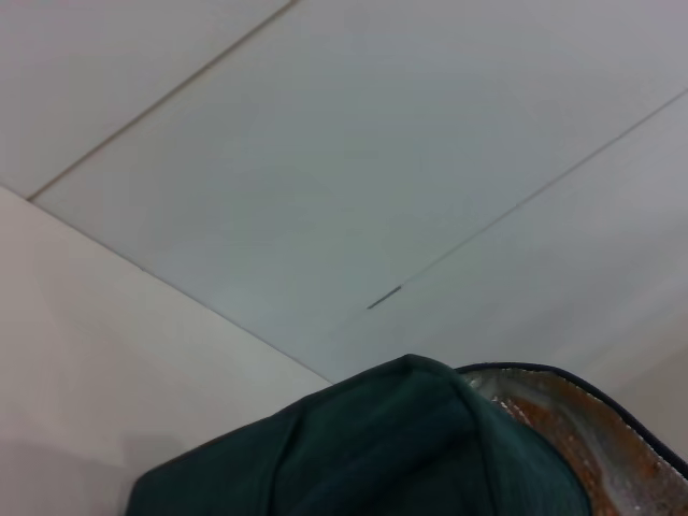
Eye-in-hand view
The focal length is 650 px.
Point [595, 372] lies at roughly 54.0 inches from the camera.
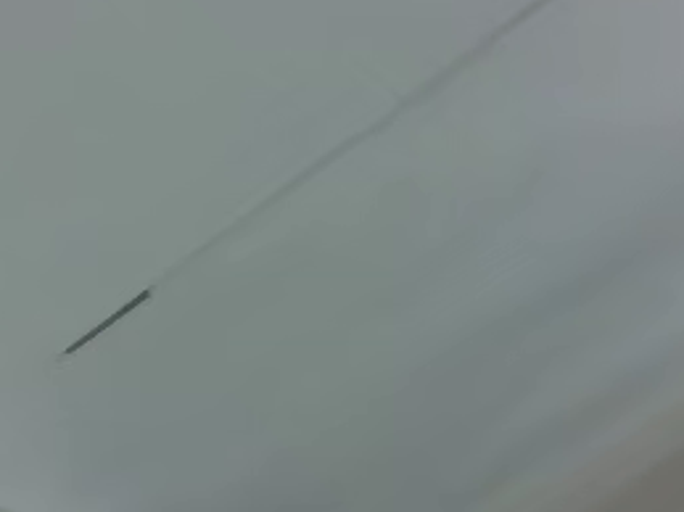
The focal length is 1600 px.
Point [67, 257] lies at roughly 24.9 inches from the camera.
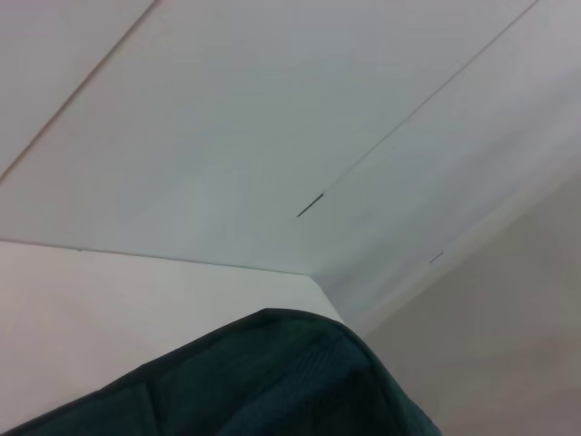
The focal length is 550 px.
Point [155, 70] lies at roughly 14.6 inches from the camera.
